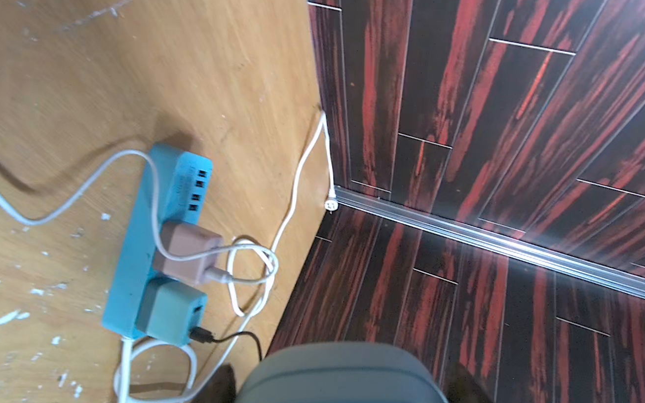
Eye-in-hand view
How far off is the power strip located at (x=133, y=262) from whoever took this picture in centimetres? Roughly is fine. About 29 cm
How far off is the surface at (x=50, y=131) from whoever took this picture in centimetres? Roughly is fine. About 22 cm
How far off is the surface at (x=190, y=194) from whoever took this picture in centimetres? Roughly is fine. About 31 cm
